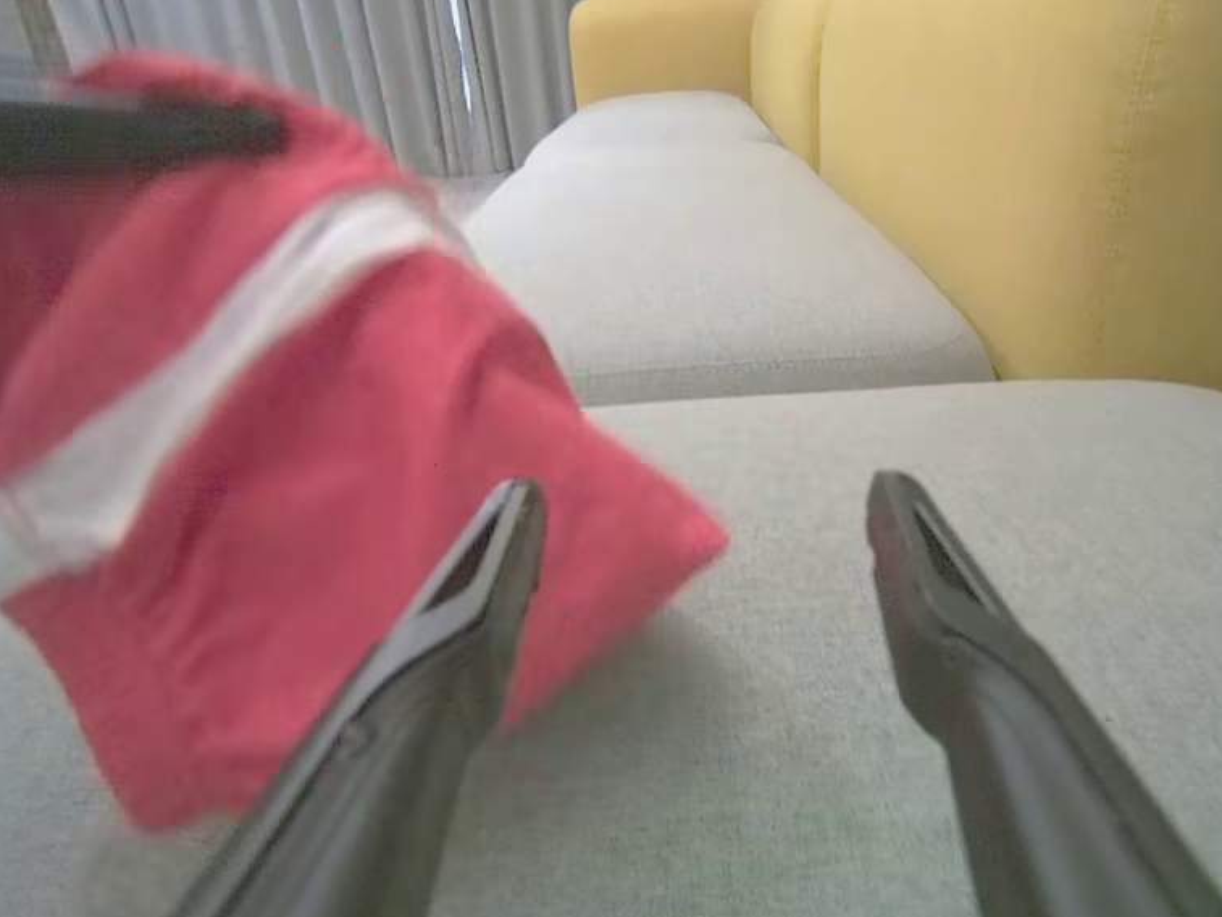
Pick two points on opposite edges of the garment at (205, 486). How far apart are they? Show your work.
Real size ~ 13.0 cm
Endpoints: (32, 638), (467, 258)
Size in pixels = sqrt((467 - 32)**2 + (638 - 258)**2) = 578 px
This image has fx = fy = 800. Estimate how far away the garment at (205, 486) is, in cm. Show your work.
Distance from the camera = focal length * real size / size in pixels = 800 * 13.0 / 578 = 18.0 cm
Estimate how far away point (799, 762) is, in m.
0.22
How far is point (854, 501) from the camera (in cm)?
34.2
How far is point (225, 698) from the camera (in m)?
0.18
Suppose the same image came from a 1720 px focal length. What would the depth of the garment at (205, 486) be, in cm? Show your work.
Distance from the camera = focal length * real size / size in pixels = 1720 * 13.0 / 578 = 38.7 cm
